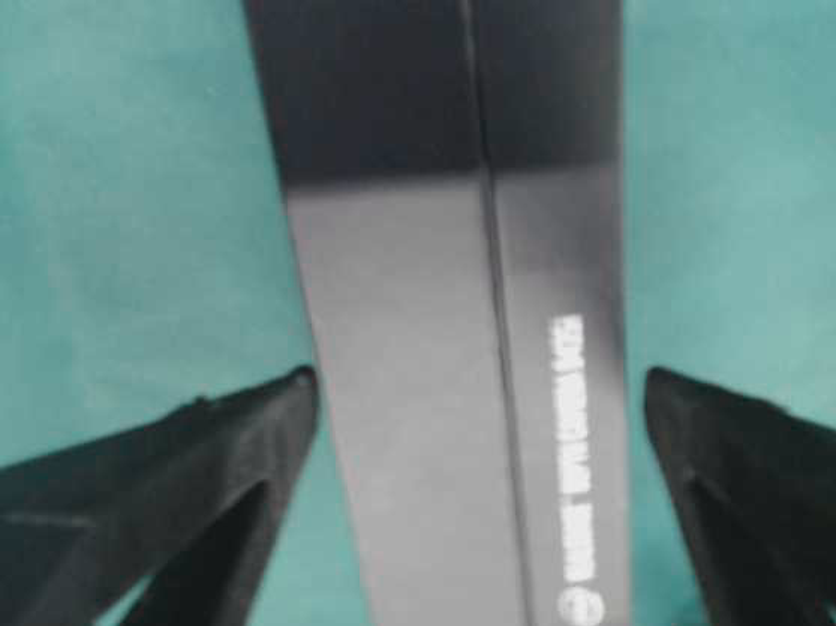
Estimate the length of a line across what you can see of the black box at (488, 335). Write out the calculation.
Real size: about 5.1 cm
Edge pixels: (316, 338), (621, 333)
Size in pixels = sqrt((621 - 316)^2 + (338 - 333)^2) = 305 px
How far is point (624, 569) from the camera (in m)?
0.191
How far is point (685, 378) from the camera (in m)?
0.150
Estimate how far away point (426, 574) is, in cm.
18.6
